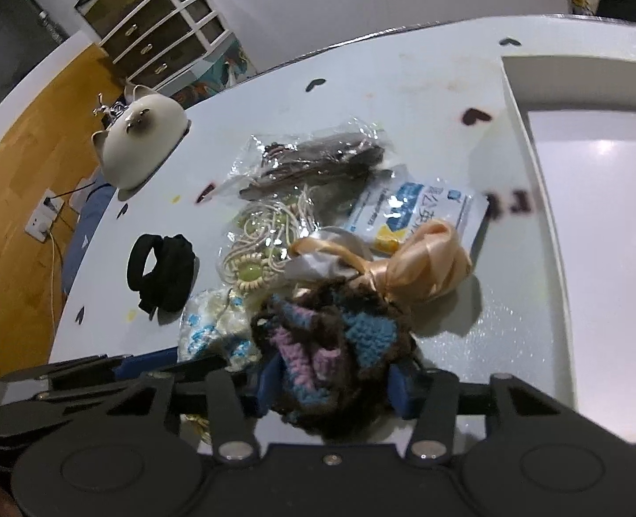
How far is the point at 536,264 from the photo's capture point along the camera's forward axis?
167 mm

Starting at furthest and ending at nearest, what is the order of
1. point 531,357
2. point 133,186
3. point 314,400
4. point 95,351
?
point 133,186
point 95,351
point 531,357
point 314,400

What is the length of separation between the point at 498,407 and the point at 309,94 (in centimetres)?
40.6

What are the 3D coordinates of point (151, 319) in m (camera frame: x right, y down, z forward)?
(-0.168, 0.059, 0.297)

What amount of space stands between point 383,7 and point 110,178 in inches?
36.57

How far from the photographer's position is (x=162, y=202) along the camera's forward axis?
1.339 ft

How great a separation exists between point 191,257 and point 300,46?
1022 mm

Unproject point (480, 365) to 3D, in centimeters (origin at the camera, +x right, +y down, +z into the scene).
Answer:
(8.8, 5.8, 15.5)

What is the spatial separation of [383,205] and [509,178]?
0.10m

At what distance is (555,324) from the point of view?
5.72 inches

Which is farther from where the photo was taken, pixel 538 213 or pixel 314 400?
pixel 538 213

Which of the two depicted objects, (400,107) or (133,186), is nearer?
(400,107)

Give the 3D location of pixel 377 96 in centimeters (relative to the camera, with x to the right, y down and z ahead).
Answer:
(6.2, -17.4, 31.9)

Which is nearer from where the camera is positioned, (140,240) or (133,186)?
(140,240)

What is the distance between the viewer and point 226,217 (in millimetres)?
319

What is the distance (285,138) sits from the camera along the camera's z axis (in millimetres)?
346

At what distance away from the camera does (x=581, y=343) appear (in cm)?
13.1

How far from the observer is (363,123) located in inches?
11.92

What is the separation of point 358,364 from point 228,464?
8.5 cm

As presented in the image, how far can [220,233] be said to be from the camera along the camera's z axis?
30.9cm

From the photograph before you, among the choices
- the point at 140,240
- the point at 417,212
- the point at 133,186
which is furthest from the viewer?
the point at 133,186

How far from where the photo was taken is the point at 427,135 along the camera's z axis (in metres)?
0.26

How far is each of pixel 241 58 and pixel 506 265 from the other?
46.04 inches
